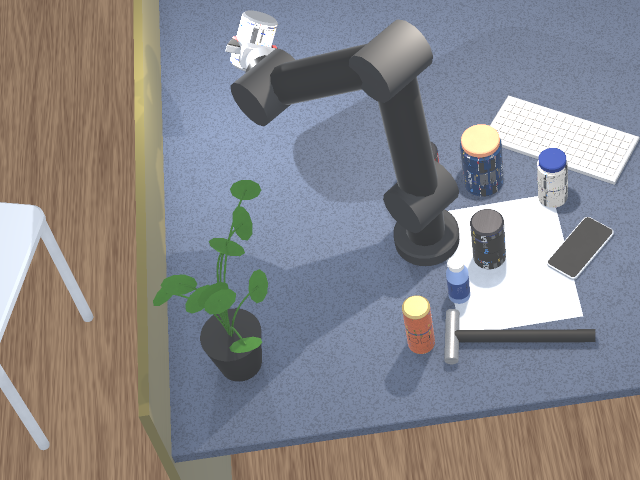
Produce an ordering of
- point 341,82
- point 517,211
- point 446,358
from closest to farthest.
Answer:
1. point 341,82
2. point 446,358
3. point 517,211

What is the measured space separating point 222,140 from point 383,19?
19.25 inches

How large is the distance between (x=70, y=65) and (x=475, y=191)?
1.804 metres

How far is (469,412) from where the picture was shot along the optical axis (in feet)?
8.700

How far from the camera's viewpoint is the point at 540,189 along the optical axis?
2.866m

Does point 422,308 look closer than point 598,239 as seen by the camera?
Yes

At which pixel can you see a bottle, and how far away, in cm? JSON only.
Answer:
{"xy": [457, 280], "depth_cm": 273.0}

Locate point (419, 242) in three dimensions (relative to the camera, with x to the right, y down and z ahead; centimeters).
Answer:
(20.0, 0.5, 283.9)

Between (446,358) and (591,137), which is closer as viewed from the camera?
(446,358)

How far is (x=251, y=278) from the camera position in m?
2.663

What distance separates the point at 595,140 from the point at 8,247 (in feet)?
4.525

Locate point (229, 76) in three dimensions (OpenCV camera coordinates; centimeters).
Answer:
(-20.8, -37.5, 324.3)

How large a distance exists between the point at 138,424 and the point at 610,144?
1.375 meters

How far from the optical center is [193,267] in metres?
2.939

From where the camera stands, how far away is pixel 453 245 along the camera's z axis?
9.321ft

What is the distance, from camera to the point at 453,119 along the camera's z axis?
3074 mm

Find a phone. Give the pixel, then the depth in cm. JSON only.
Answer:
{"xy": [580, 248], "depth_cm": 282.1}

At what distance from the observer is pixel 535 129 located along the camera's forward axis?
3004mm

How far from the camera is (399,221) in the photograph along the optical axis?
279.1cm
